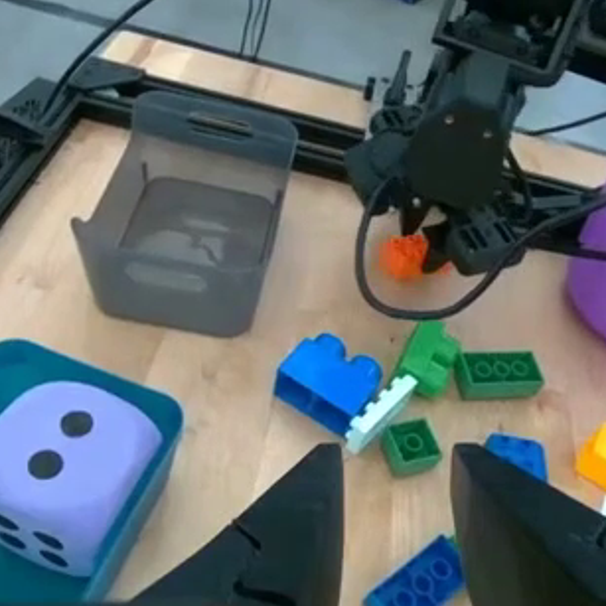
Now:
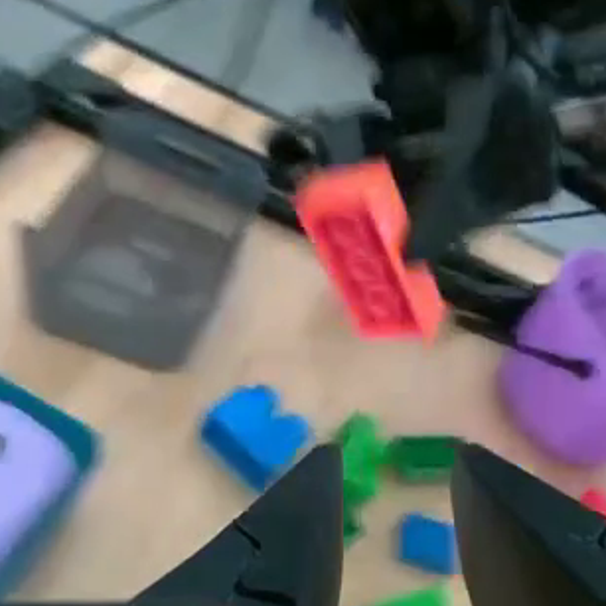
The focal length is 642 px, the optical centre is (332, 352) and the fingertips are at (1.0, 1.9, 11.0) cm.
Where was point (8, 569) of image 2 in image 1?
[118, 535]
